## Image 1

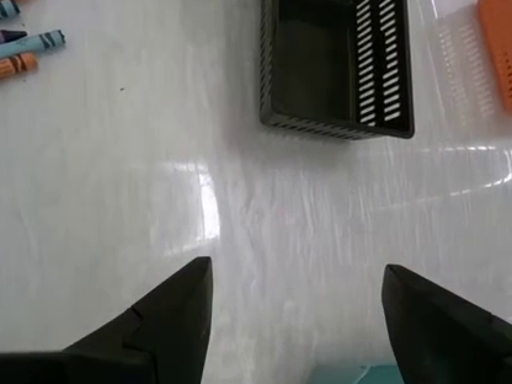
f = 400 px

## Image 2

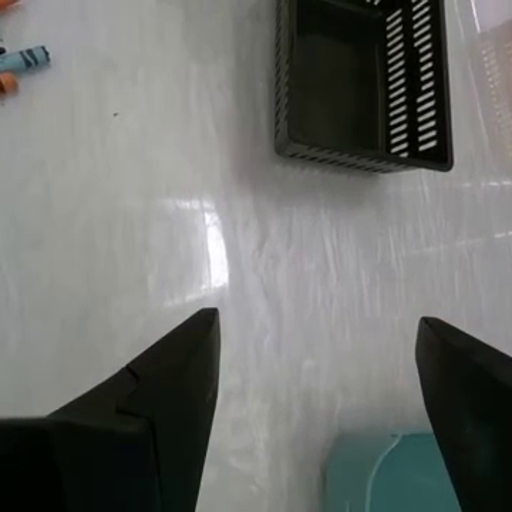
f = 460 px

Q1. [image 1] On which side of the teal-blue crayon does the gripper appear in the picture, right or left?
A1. right

